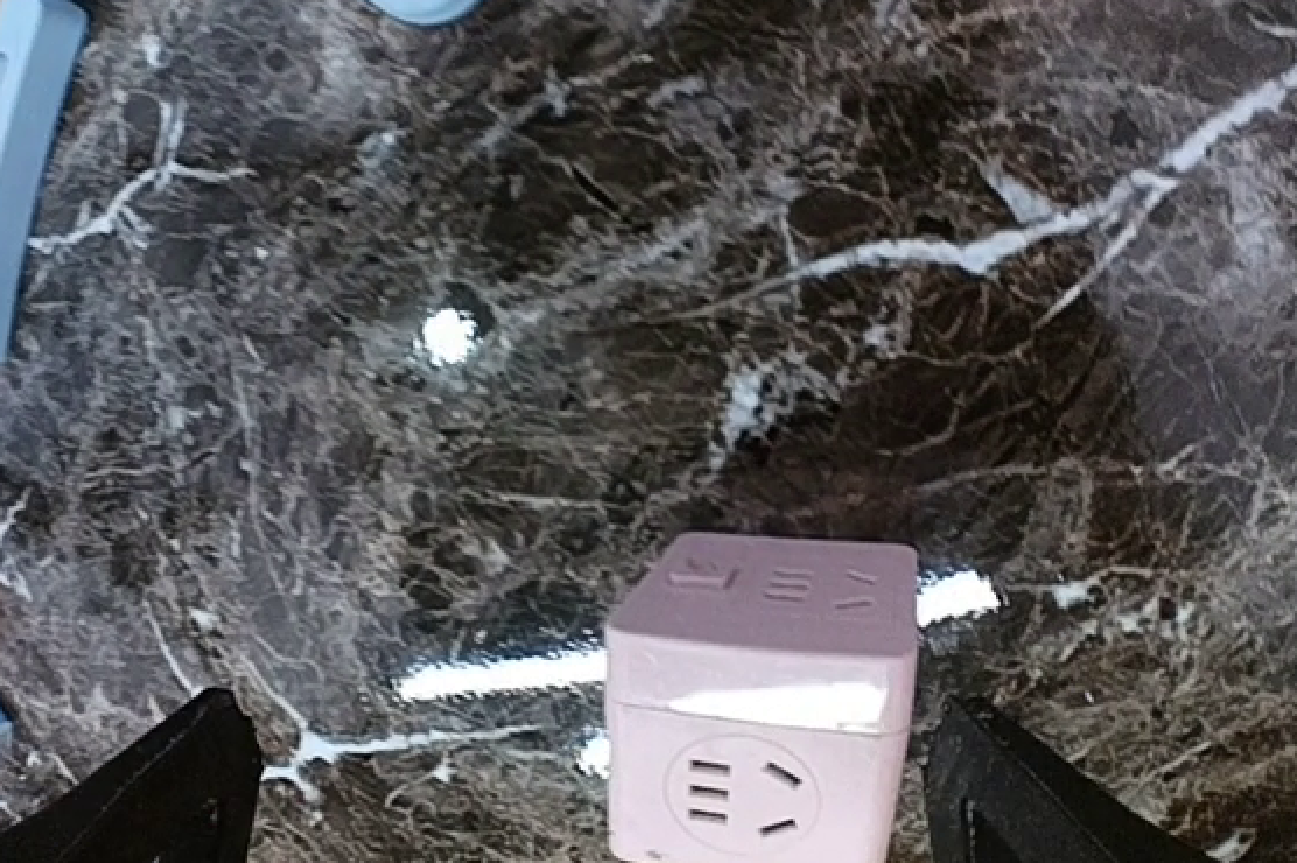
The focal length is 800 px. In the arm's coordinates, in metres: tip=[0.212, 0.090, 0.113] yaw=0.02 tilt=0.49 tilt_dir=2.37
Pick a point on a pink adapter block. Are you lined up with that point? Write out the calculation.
Pink adapter block: at (761, 651)
Where the gripper would land: (725, 552)
Error right in the image ≈ 0.013 m
Error up in the image ≈ -0.006 m
Image right, in the arm's axes = (cos(yaw), sin(yaw)) = (cos(0.02), sin(0.02)) = (1.000, 0.020)
Image up, in the arm's axes = (-sin(yaw), cos(yaw)) = (-0.020, 1.000)
Move = error right * image right + error up * image up = 0.013 * (1.000, 0.020) + (-0.006) * (-0.020, 1.000) = (0.013, -0.006) m
Target = tip + move = (0.212, 0.090) + (0.013, -0.006) = (0.225, 0.084) m
Distance to move = sqrt(0.013^2 + (-0.006)^2) = 0.014 m
Lined up (within 0.02 m)? 0.014 < 0.02, so yes
